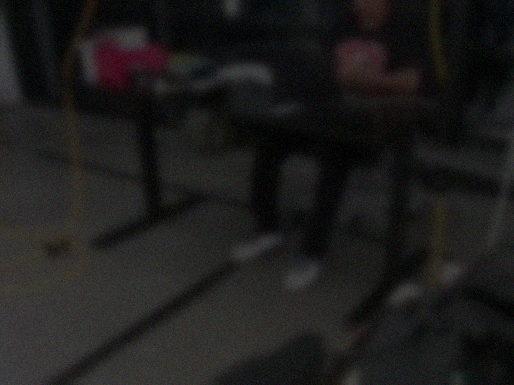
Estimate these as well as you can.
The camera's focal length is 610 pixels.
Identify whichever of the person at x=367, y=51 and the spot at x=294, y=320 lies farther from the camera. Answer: The person at x=367, y=51
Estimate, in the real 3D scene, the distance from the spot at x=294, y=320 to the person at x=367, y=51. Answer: 1.32 m
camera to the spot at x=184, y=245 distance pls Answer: 3.19 m
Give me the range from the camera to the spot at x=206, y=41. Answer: 4.62 m
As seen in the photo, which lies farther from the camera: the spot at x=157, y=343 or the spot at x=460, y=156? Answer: The spot at x=157, y=343
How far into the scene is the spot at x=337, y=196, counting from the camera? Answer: 2.74 m
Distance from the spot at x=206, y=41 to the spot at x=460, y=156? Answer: 3.61 m
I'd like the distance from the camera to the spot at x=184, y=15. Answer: 4.62 m
